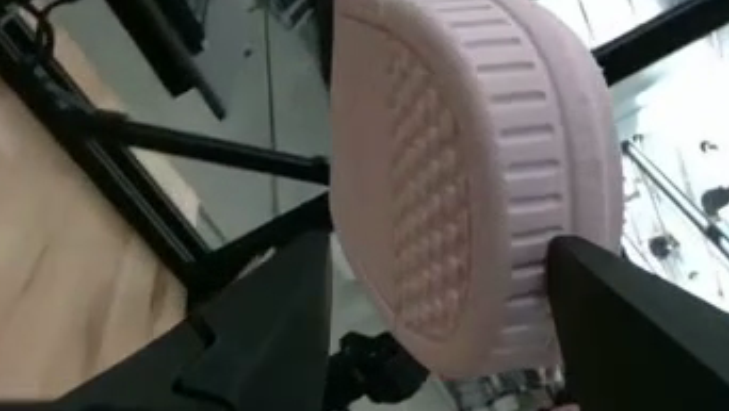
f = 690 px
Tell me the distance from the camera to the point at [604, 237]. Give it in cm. 11.0 centimetres.
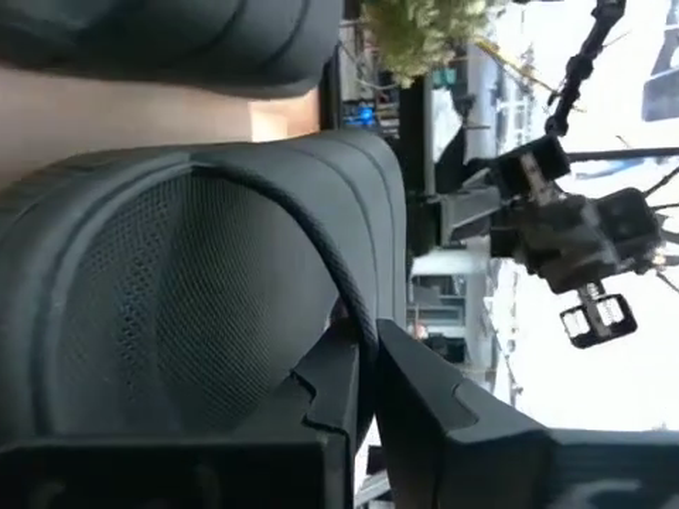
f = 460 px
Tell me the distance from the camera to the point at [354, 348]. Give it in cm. 8.7 centimetres.
